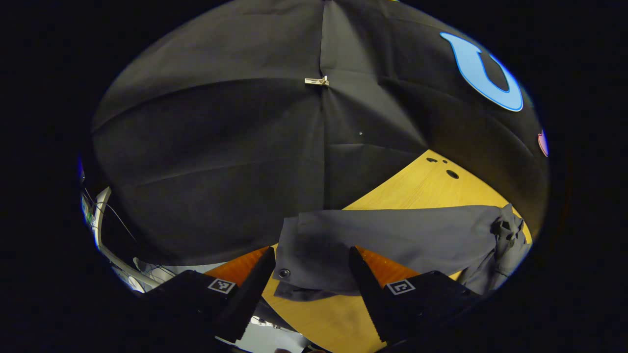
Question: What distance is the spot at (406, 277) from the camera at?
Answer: ~0.079 m

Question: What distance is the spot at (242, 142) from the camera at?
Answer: ~0.463 m

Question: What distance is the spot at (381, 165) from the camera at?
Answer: ~0.627 m

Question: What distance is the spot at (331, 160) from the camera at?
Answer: ~0.624 m

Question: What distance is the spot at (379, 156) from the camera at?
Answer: ~0.612 m

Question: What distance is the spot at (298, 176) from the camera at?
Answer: ~0.625 m

